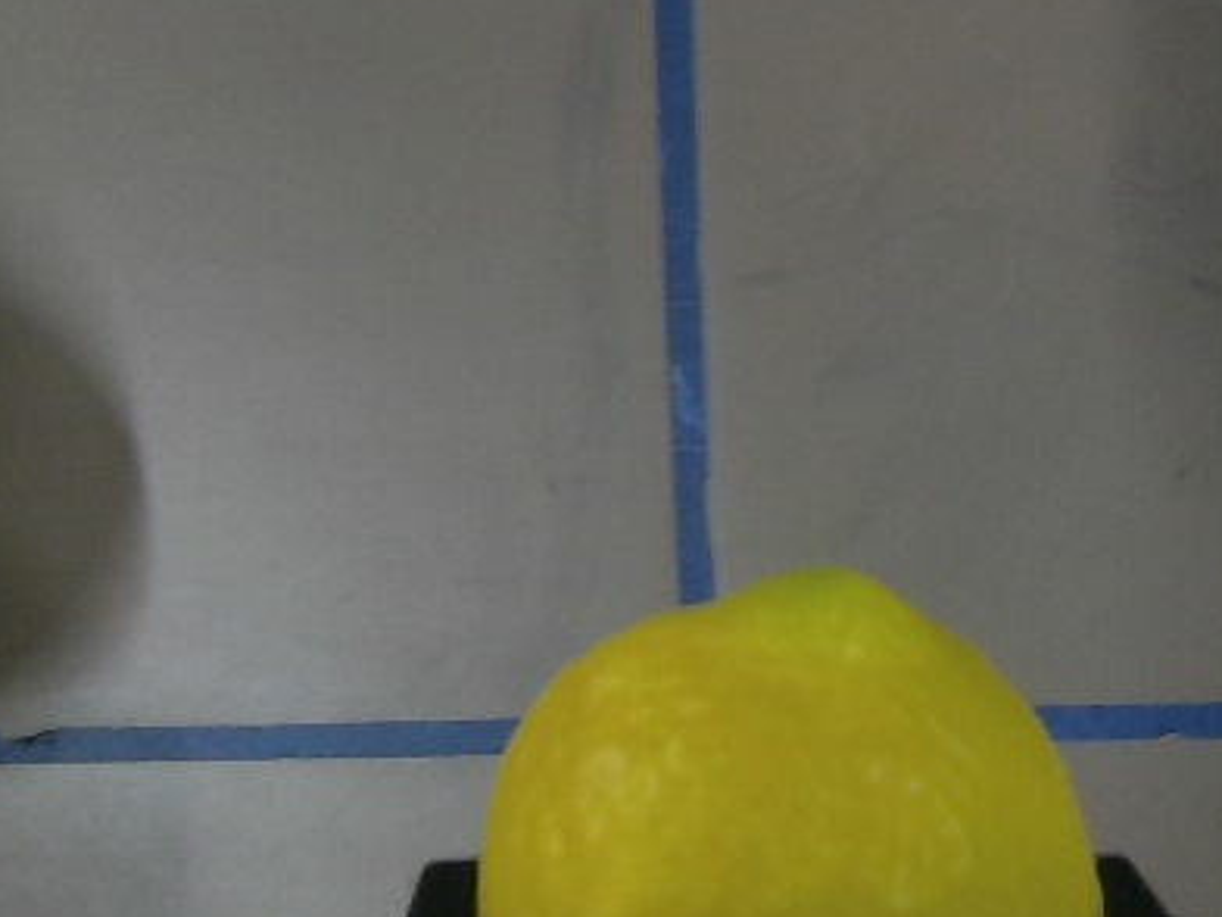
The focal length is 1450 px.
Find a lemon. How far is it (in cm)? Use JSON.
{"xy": [796, 909], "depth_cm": 13.1}
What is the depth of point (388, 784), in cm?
38.9
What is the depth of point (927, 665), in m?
0.147
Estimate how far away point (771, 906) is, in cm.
13.1
